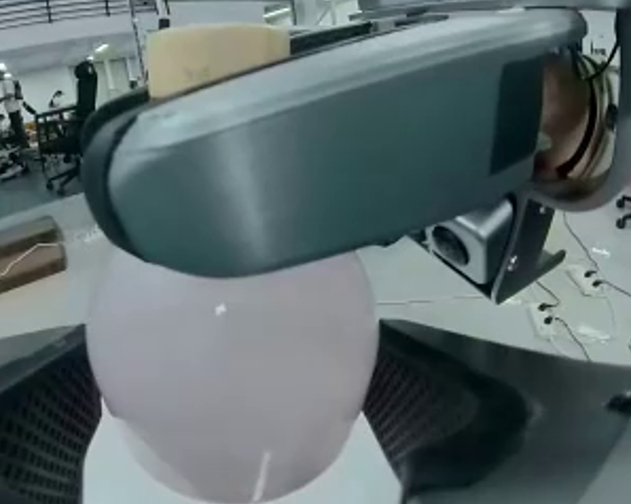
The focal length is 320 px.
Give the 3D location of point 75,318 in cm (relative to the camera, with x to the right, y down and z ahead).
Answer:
(-121.5, 42.2, 139.9)

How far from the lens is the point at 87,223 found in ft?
7.106

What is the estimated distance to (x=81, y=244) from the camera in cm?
201.9

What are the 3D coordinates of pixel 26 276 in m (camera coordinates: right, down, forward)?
(-1.822, 0.274, 1.569)

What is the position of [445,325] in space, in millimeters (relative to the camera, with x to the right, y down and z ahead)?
(570, 328, 1448)

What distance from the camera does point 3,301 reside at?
1.408 meters

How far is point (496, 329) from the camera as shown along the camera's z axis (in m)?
1.398

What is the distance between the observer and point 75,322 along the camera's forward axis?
1376 millimetres

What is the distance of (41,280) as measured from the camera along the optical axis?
1.625 m

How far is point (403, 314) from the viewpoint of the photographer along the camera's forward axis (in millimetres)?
1520

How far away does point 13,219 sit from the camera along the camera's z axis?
5.879ft

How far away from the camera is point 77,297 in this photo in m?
1.536
